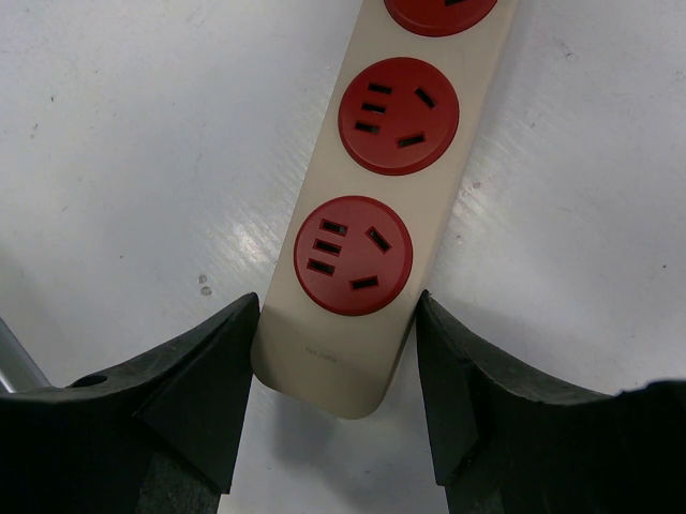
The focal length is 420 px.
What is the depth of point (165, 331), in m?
0.172
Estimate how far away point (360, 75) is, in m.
0.129
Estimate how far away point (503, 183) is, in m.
0.147
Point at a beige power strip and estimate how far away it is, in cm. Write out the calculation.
Pixel: (329, 359)
Endpoints: (309, 401), (429, 37)
Span in pixels = √((429 - 309)² + (401 - 37)²) = 383 px
Physical span ≈ 11.7 cm
Depth = focal length · physical span / span in pixels = 420 · 11.7 / 383 = 12.8 cm
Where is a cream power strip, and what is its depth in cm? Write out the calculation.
Pixel: (422, 58)
Endpoints: (309, 169), (448, 215)
Span in pixels = √((448 - 309)² + (215 - 169)²) = 146 px
Physical span ≈ 4.6 cm
Depth = focal length · physical span / span in pixels = 420 · 4.6 / 146 = 13.2 cm
